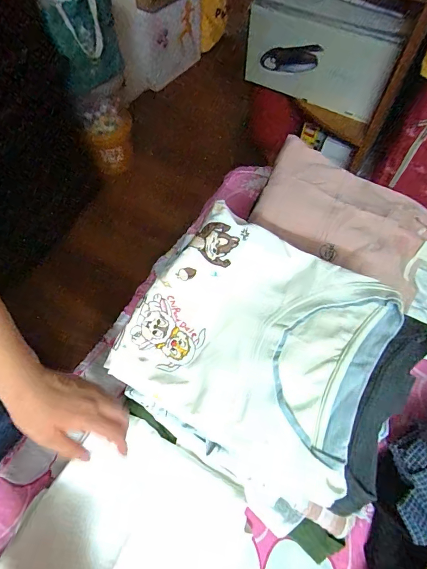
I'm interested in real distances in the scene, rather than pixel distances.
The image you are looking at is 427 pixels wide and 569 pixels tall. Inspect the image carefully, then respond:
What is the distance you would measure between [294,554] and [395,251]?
17.93 inches

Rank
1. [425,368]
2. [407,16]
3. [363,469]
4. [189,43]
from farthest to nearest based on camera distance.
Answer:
[189,43]
[407,16]
[425,368]
[363,469]

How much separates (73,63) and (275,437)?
117.4cm

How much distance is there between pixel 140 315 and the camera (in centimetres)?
39.8

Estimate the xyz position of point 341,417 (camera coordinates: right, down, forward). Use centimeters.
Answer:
(11.9, 12.4, 33.9)

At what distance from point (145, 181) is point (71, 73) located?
0.547 meters

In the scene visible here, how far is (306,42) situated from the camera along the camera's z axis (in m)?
1.031

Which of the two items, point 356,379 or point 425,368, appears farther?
point 425,368

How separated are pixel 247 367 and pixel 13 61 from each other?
110.3 centimetres

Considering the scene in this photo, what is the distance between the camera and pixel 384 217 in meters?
0.601

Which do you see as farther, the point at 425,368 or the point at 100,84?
the point at 100,84

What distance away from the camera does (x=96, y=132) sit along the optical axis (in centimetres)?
127.8

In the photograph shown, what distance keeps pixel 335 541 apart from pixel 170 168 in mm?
1476

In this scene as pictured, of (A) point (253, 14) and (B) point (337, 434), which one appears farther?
(A) point (253, 14)

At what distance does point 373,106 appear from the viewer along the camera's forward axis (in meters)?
1.060

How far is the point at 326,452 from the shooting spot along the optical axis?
33.0 centimetres

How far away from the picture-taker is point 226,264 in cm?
41.0

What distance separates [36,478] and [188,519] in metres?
0.214

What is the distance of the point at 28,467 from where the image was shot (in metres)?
0.498

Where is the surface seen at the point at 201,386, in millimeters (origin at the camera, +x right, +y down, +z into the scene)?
(-12, 108, 387)

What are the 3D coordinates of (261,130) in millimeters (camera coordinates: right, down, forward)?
(176, -564, 1338)

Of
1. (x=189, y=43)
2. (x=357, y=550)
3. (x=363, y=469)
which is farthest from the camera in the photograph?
(x=189, y=43)

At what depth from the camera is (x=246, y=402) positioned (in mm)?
363
